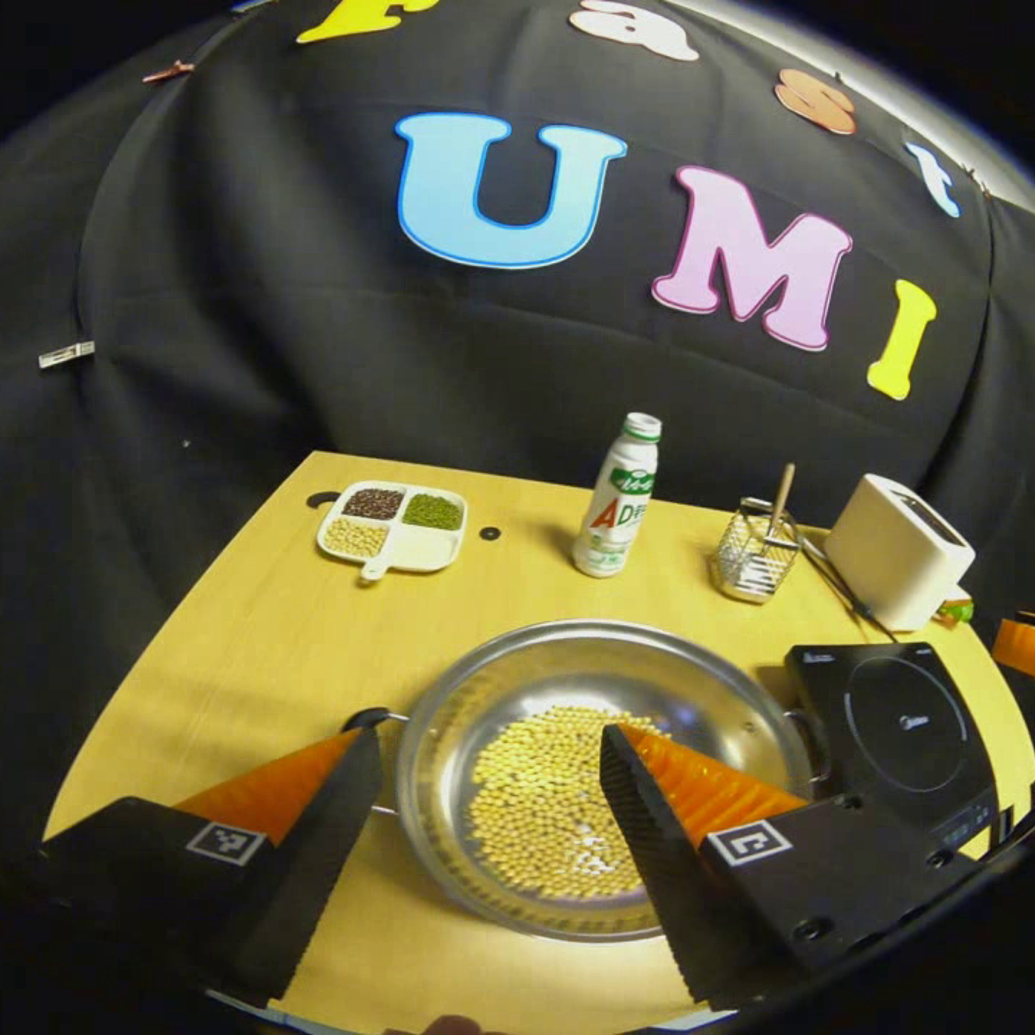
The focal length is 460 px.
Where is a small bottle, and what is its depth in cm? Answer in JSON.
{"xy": [630, 469], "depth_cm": 44.0}
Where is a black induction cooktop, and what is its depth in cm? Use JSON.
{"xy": [853, 692], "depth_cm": 30.5}
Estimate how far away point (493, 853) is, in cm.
22.3
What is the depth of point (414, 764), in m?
0.230
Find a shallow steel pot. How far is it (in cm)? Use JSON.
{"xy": [623, 666], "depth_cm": 34.6}
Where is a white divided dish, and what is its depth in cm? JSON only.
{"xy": [419, 548], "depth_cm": 48.6}
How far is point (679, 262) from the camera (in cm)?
54.7
